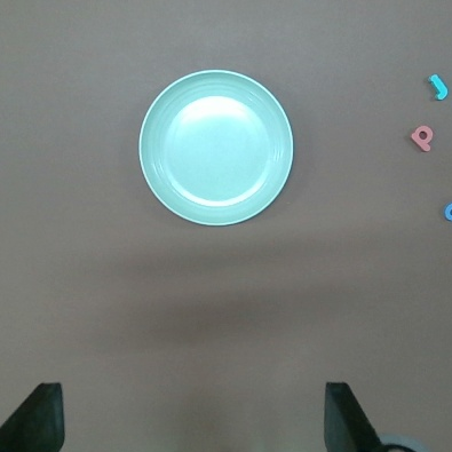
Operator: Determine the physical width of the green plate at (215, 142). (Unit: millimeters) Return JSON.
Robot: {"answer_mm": 195}
